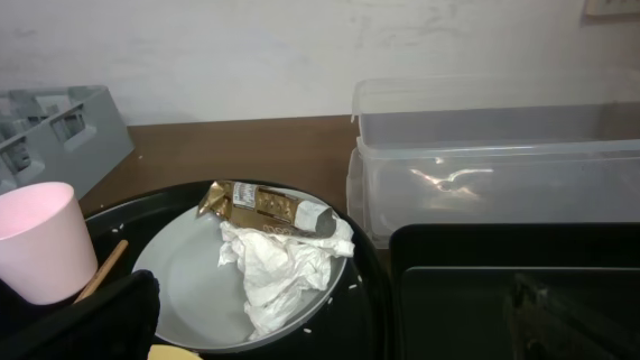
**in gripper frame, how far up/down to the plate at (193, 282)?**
16.1 cm down.

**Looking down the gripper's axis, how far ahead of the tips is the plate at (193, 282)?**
Approximately 17.1 cm.

